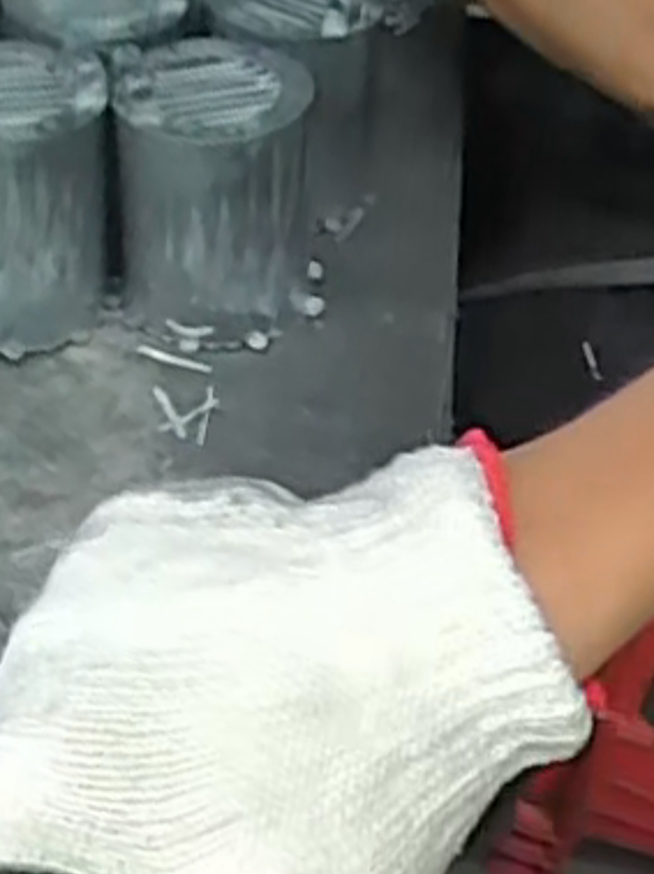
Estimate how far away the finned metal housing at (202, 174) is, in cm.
61.8
